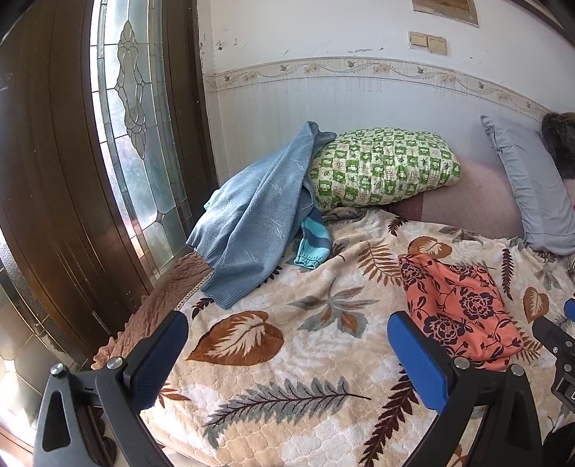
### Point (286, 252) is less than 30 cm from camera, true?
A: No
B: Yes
A

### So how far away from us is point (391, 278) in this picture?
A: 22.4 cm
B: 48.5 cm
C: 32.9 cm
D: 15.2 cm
B

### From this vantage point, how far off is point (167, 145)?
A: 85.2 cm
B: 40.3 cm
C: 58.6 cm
A

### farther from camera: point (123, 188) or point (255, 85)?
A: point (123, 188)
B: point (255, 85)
B

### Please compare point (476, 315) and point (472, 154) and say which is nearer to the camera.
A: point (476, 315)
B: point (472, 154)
A

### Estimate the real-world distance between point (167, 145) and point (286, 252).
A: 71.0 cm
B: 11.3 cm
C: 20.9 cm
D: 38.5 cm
A

